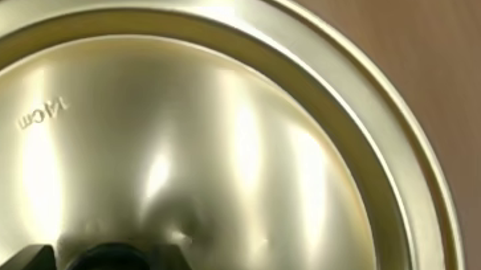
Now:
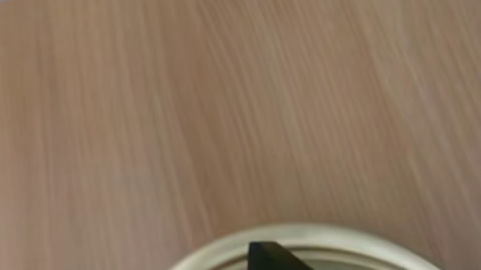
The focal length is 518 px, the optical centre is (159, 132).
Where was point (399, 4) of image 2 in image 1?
hidden
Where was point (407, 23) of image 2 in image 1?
hidden
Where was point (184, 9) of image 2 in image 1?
hidden
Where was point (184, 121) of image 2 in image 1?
hidden
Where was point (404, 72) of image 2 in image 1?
hidden
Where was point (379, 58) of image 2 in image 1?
hidden
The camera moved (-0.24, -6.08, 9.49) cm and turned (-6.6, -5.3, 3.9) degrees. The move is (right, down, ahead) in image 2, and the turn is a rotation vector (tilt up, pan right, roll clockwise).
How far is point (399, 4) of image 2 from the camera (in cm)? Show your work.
In image 1: hidden, so can't triangulate
Estimated depth ≈ 30.1 cm
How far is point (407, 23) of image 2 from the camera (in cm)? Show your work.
In image 1: hidden, so can't triangulate
Estimated depth ≈ 29.8 cm
